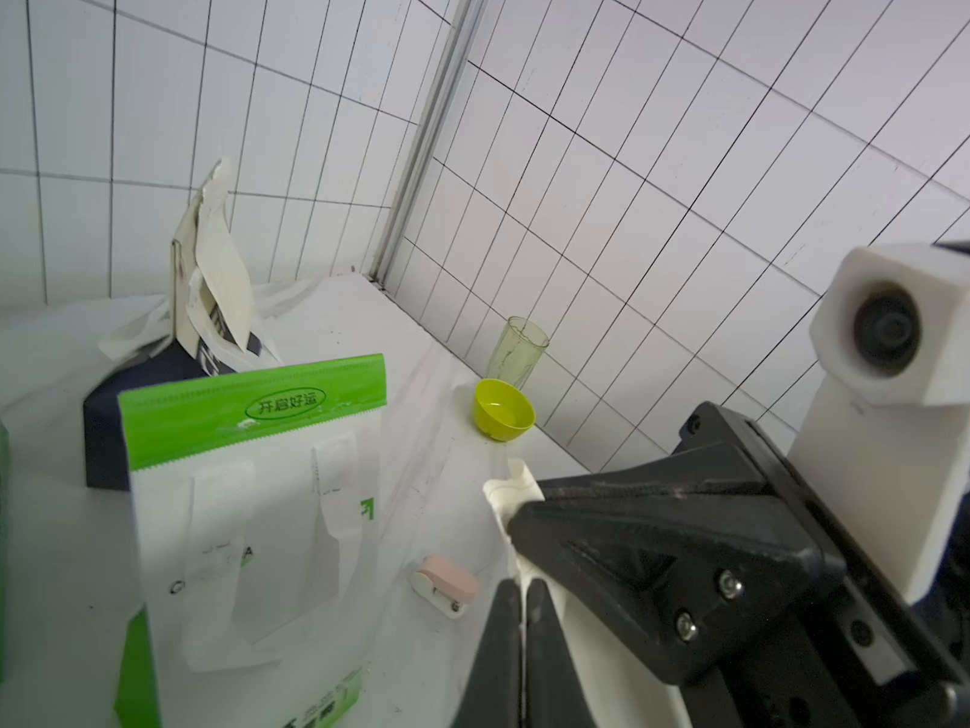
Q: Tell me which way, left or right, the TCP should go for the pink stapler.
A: left
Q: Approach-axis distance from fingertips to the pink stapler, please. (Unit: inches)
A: about 8.8 in
